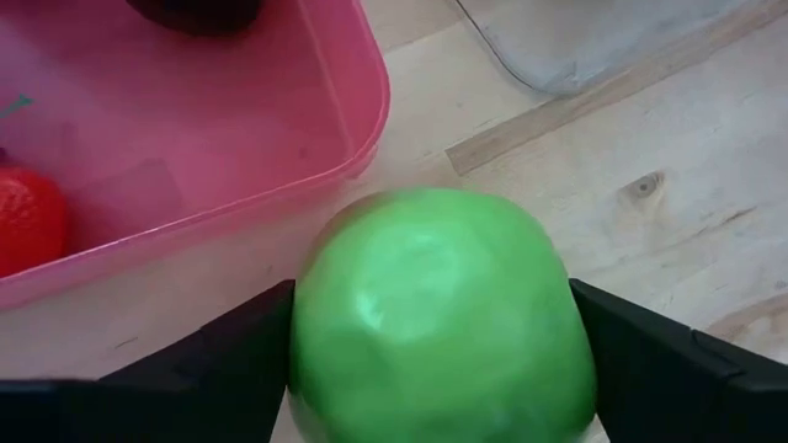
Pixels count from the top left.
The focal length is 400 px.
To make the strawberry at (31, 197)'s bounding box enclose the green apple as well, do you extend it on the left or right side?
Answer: right
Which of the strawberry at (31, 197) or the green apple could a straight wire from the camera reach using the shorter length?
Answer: the green apple
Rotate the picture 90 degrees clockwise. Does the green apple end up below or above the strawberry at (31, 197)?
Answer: below
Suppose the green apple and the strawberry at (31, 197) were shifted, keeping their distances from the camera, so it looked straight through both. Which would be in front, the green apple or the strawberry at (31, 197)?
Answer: the green apple
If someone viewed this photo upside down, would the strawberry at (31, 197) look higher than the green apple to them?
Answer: no
